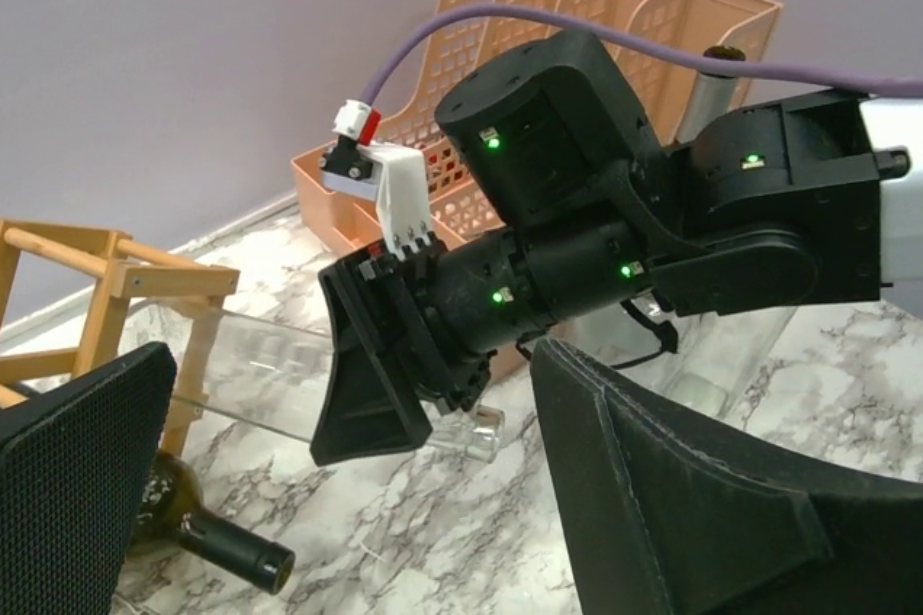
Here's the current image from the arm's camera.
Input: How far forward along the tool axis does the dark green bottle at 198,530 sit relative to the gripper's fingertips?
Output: Measured along the approach axis, the fingertips are short of the dark green bottle at 198,530 by 5.8 centimeters.
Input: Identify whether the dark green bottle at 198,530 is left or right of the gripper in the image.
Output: Measured against the claw, the dark green bottle at 198,530 lies left.
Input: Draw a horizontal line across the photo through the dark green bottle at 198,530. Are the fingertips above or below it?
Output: The fingertips appear above the dark green bottle at 198,530 in the photo.
